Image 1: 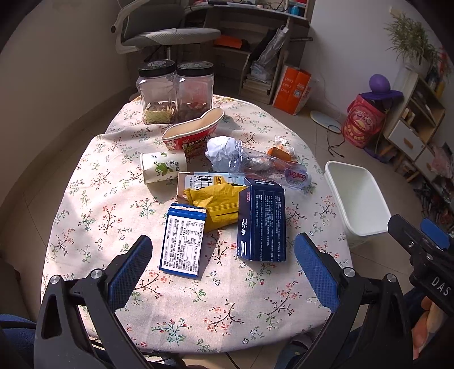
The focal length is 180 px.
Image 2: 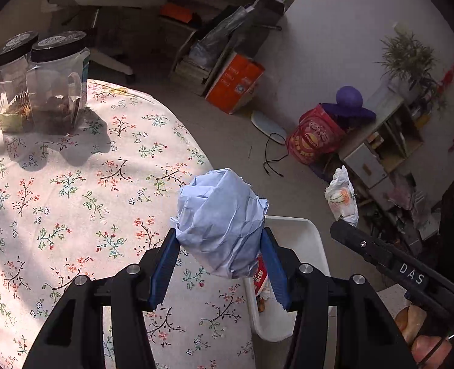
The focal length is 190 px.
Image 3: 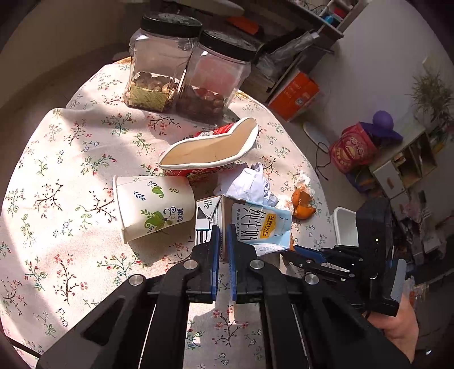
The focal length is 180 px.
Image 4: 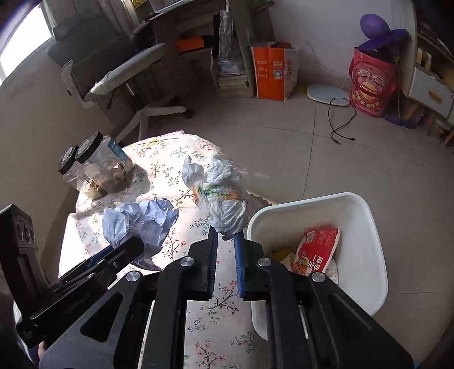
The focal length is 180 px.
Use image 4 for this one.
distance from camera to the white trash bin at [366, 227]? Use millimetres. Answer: It's roughly 229mm from the lens.
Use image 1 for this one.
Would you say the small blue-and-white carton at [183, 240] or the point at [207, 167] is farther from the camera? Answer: I think the point at [207, 167].
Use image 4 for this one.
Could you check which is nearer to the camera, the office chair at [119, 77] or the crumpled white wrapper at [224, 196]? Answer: the crumpled white wrapper
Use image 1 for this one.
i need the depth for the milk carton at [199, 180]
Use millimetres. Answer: About 302mm.
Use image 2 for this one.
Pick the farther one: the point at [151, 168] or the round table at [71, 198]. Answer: Farther: the point at [151, 168]
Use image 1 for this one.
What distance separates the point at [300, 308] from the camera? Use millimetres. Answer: The point at [300, 308] sits about 207mm away.
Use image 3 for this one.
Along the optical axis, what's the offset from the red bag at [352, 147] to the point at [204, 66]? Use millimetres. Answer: Close to -736mm.
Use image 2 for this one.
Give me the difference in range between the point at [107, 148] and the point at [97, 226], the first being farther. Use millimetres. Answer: 61mm farther.
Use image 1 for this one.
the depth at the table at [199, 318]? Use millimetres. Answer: Close to 192mm.
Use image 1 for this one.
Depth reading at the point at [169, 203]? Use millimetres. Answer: The depth is 301mm.
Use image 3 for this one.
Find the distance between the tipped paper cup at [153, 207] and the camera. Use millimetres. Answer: Maybe 151mm.
